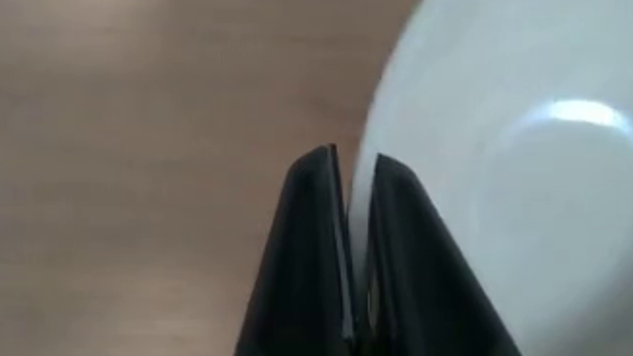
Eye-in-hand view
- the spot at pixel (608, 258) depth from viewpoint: 6 inches.
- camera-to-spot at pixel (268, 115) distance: 7 inches.
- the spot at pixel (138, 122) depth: 6 inches.
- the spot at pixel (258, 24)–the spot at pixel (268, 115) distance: 1 inch.
